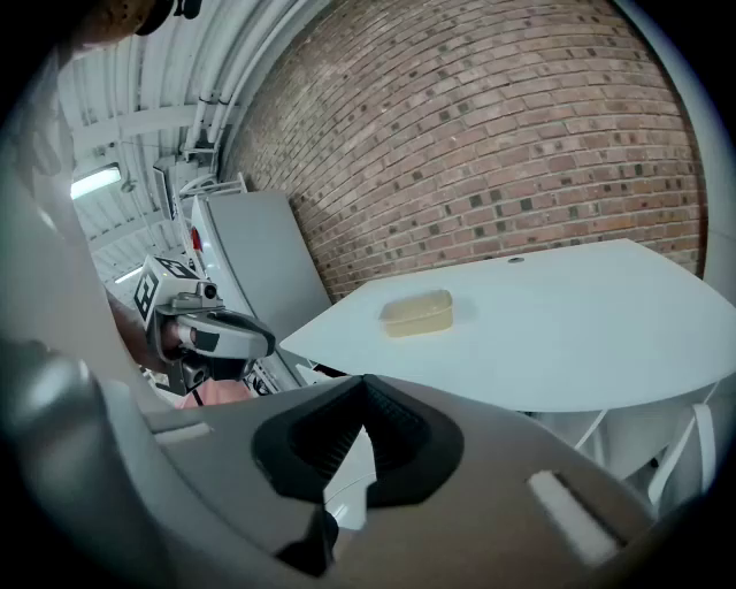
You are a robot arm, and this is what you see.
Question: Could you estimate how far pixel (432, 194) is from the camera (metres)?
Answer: Its depth is about 0.629 metres.

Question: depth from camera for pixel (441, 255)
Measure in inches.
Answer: Somewhere near 28.6 inches.

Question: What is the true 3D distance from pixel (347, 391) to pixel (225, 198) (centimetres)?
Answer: Best guess: 113.6 centimetres.

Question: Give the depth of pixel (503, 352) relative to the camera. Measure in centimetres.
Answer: Roughly 22.5 centimetres from the viewpoint.

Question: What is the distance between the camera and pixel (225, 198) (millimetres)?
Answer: About 715 millimetres from the camera.

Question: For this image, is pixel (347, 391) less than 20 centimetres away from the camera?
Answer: Yes.

